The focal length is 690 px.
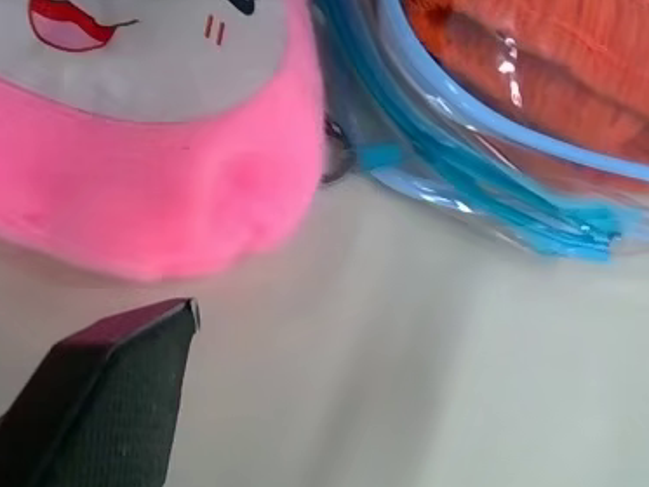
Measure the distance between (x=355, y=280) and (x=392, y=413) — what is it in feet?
0.11

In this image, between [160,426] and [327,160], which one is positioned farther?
[327,160]

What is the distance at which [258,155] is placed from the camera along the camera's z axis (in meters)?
0.13

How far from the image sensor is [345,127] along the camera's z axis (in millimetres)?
177

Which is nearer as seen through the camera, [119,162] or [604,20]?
[119,162]

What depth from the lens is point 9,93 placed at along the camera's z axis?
0.12 m

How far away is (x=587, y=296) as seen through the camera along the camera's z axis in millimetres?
181

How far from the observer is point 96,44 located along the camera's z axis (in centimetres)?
12.3

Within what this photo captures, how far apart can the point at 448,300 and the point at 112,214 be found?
0.289 feet

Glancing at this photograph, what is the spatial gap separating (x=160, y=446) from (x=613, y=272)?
5.51 inches

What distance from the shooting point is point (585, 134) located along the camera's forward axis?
17.2 cm

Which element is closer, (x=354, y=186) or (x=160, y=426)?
(x=160, y=426)

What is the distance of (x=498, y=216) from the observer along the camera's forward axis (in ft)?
0.59

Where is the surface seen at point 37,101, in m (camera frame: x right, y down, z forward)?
(-0.047, -0.024, 0.118)

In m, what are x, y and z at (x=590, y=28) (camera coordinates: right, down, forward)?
(0.065, -0.053, 0.165)

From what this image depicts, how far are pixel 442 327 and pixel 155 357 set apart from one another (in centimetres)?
10.0

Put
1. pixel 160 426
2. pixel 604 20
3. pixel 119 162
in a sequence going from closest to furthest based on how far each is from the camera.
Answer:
pixel 160 426
pixel 119 162
pixel 604 20

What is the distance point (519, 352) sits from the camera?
6.80 inches

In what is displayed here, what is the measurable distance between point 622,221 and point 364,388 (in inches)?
3.25

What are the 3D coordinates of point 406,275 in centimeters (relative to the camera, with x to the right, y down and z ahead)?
(2.1, 0.8, 17.5)

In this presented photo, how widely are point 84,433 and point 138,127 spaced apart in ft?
0.22

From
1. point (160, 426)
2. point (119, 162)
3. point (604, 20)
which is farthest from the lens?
point (604, 20)

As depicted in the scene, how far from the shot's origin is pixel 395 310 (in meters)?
0.17
